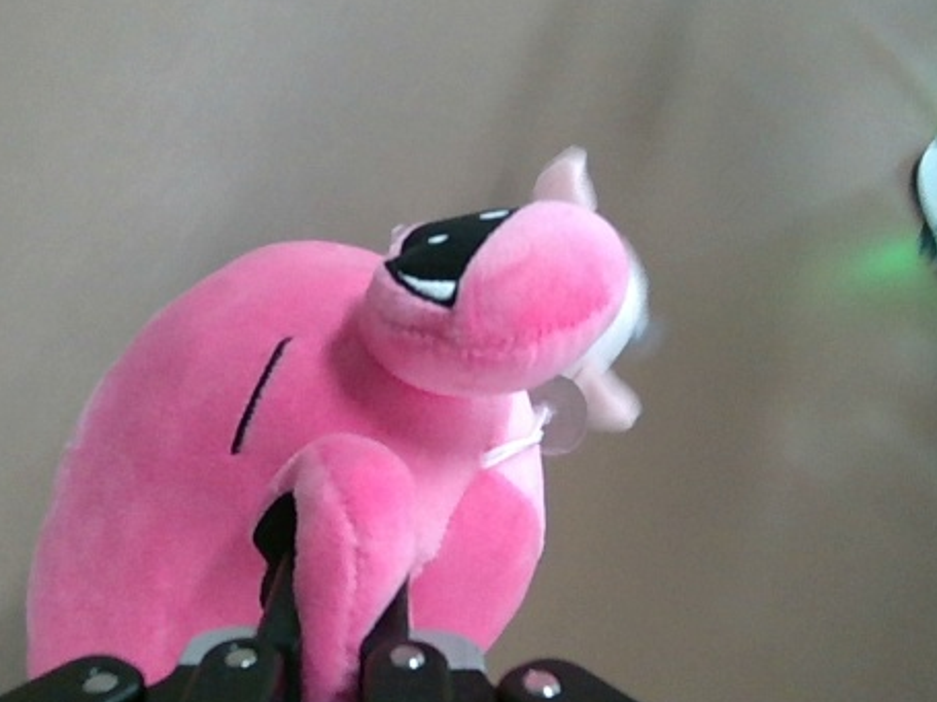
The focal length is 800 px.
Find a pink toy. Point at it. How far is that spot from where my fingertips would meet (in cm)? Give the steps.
Where the fingertips would meet: at (345, 631), depth: about 16.4 cm
Pink toy: at (340, 377), depth: about 18.7 cm
Ahead = object depth - fingertip depth = 18.7 - 16.4 = 2.3 cm
Right of the fingertips: about -0.2 cm
Down from the fingertips: about -5.1 cm
Total distance = sqrt(ahead^2 + right^2 + down^2) = sqrt(2.3^2 + (-0.2)^2 + (-5.1)^2) = 5.6 cm
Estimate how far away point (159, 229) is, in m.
0.508
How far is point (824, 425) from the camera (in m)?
0.728
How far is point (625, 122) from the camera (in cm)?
72.1
